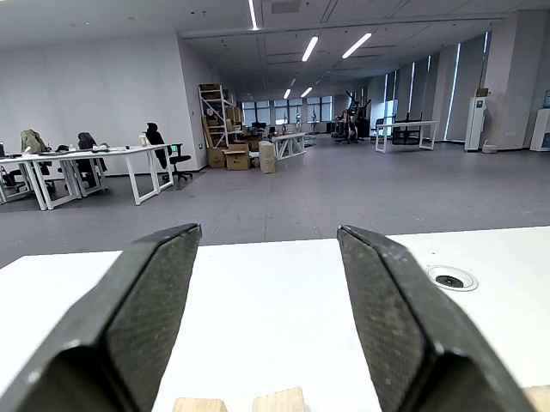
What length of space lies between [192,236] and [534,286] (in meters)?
0.410

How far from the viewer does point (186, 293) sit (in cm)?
9.0

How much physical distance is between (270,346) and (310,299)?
80 millimetres

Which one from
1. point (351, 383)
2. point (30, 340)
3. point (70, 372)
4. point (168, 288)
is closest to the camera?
point (70, 372)

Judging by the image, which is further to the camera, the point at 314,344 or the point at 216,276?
the point at 216,276

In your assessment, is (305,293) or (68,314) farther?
(305,293)

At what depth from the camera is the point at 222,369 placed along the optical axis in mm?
232

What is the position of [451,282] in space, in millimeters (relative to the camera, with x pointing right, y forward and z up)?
(222, 327, -80)

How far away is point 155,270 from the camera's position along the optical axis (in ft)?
0.226

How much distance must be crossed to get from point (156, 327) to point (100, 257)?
1.526 feet

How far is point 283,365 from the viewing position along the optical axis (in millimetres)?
232

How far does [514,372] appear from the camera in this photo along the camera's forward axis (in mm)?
210

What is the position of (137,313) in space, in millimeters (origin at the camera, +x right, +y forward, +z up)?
(-31, 60, -22)

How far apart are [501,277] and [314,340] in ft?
0.865

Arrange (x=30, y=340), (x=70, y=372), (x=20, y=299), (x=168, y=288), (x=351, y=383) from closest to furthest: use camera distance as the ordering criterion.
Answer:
1. (x=70, y=372)
2. (x=168, y=288)
3. (x=351, y=383)
4. (x=30, y=340)
5. (x=20, y=299)

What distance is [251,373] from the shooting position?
0.226 meters

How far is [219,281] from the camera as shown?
35.8 centimetres

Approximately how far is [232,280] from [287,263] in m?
0.086

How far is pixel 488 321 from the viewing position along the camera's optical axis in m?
0.264

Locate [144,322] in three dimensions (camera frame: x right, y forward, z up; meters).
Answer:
(-0.031, 0.062, -0.025)

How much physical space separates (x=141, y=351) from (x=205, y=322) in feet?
0.805

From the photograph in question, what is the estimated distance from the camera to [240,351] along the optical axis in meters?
0.249

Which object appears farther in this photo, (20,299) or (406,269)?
(20,299)
